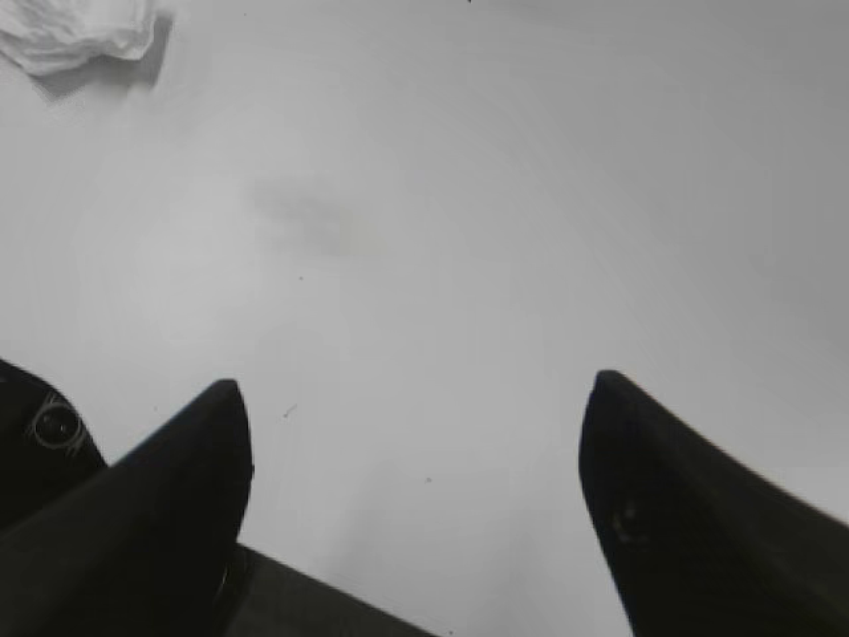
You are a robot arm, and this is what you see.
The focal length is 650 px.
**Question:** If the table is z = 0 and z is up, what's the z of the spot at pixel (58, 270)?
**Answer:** roughly 0.0 cm

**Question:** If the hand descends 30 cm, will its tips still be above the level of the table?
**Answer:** no

